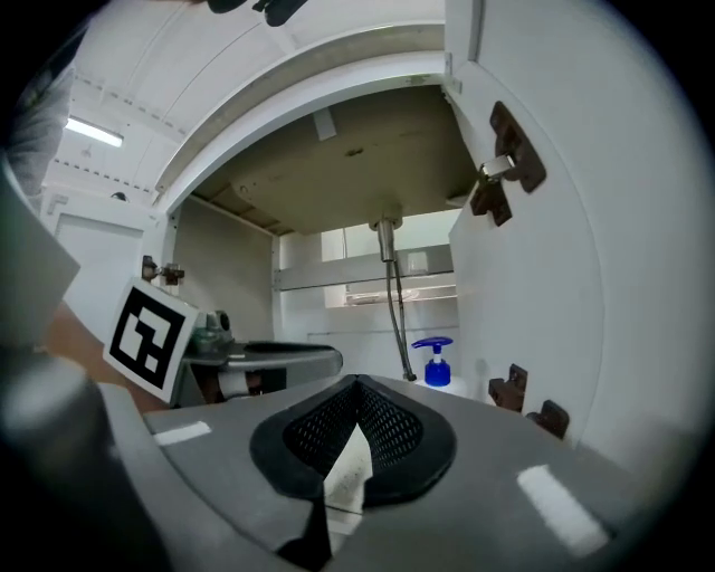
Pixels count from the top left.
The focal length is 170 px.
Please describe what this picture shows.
A wide-angle view from a gripper looks into an open white cabinet beneath a sink basin, with thin hoses hanging down and a blue pump dispenser standing inside.

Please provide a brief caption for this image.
Gripper view inside an under-sink cabinet

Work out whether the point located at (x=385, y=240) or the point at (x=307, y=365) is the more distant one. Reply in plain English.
As for the point located at (x=385, y=240) and the point at (x=307, y=365), the farther away is the point located at (x=385, y=240).

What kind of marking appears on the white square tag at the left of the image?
A black-and-white fiducial marker pattern

